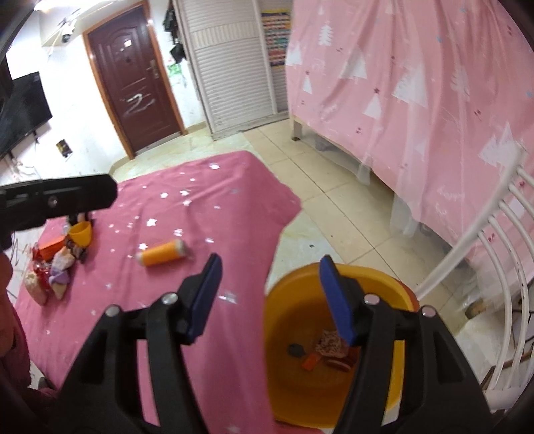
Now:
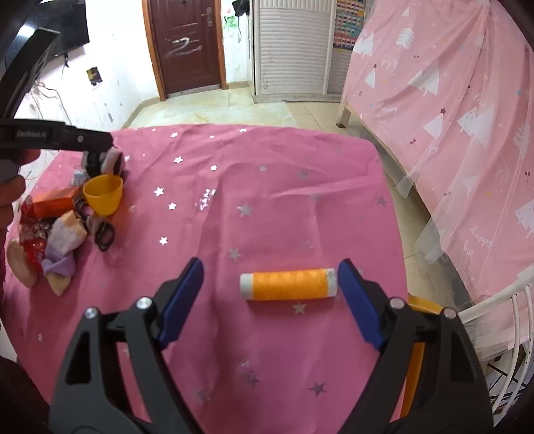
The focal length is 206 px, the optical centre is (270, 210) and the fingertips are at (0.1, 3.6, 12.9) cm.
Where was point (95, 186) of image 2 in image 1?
[75, 228]
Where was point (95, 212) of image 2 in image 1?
[78, 245]
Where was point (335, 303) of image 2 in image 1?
[187, 260]
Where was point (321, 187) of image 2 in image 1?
[195, 195]
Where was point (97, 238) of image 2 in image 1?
[80, 258]
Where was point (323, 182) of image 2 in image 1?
[198, 192]
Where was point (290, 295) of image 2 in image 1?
[159, 258]
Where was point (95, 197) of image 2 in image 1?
[76, 234]
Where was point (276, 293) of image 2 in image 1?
[153, 258]
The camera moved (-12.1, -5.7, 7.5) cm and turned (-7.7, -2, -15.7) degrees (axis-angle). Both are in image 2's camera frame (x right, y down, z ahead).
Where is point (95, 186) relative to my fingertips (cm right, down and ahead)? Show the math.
Same point in image 1: (75, 228)
Lens distortion: too large to triangulate
Depth by eye: about 14.6 cm
Right of the camera: about -17.2 cm
Down from the camera: about -2.4 cm
From the fingertips = (right, down, depth) - fingertips = (-17.2, -2.4, 14.6) - (0.1, 3.6, 12.9) = (-17.3, -6.0, 1.7) cm
Between the fingers? no
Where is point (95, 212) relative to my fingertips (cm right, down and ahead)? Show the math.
Same point in image 1: (78, 245)
Lens distortion: too large to triangulate
Depth by eye: about 13.9 cm
Right of the camera: about -16.3 cm
Down from the camera: about 0.2 cm
From the fingertips = (right, down, depth) - fingertips = (-16.3, 0.2, 13.9) - (0.1, 3.6, 12.9) = (-16.4, -3.4, 1.0) cm
Between the fingers? no
